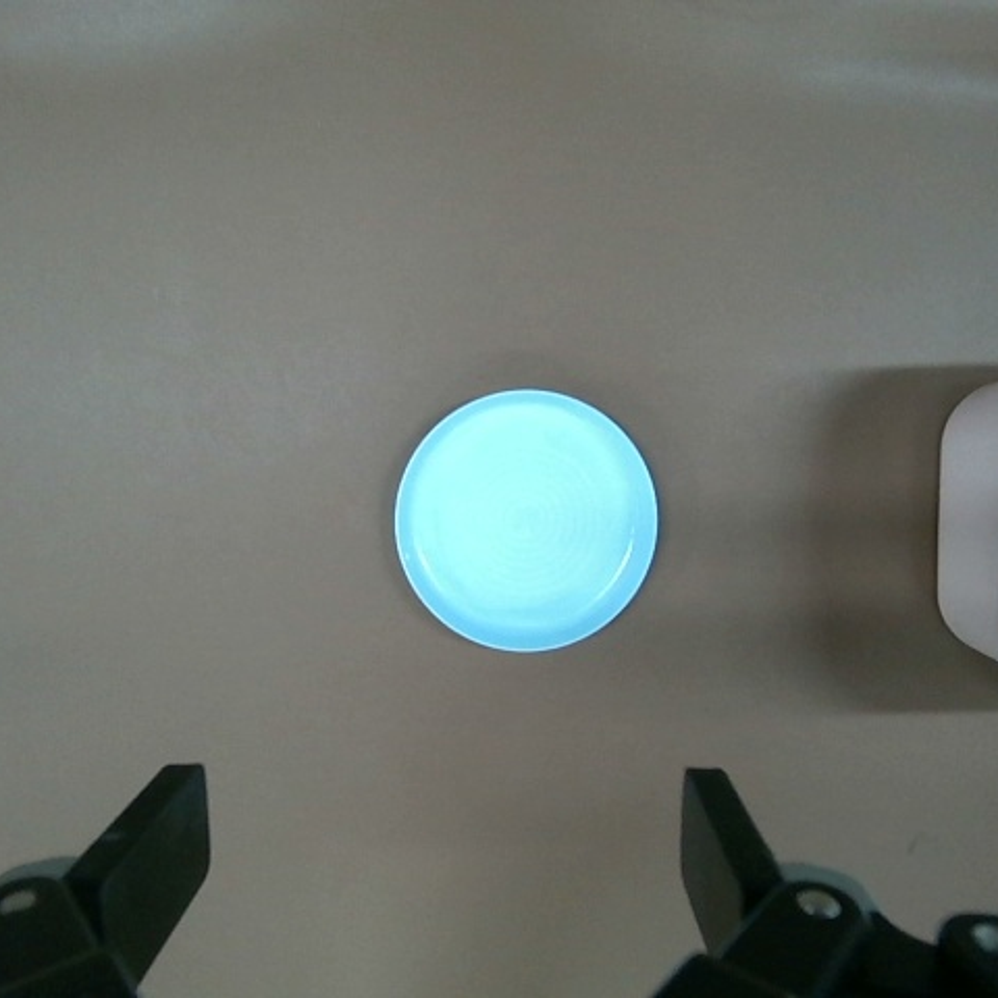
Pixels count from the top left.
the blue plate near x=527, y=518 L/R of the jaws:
right
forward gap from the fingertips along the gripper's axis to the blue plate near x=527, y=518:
17 in
